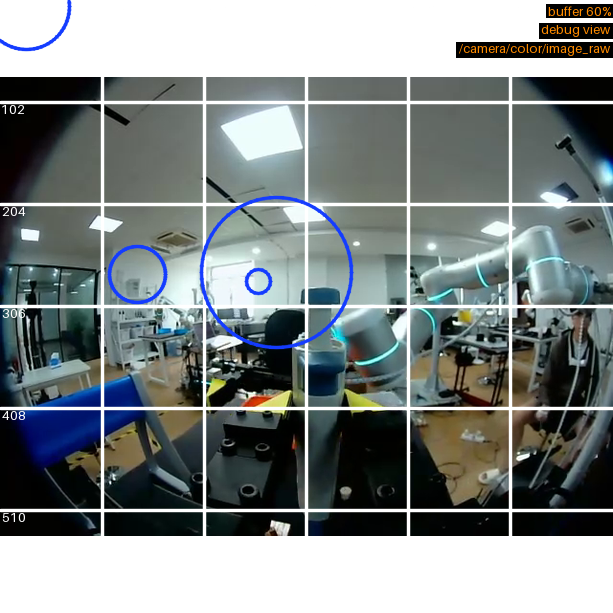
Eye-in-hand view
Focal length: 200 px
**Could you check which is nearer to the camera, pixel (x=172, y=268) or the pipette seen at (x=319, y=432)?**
The pipette seen at (x=319, y=432).

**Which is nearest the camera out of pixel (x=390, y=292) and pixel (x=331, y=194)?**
Pixel (x=331, y=194).

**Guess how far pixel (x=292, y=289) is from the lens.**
5.38 m.

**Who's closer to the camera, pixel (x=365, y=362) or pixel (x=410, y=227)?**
Pixel (x=365, y=362).

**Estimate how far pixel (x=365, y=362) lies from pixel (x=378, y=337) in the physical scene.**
0.06 m.

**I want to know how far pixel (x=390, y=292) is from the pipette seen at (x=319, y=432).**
5.49 m.

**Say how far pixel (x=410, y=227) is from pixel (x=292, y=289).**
3.33 m.

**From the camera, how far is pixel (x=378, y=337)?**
0.37 m.

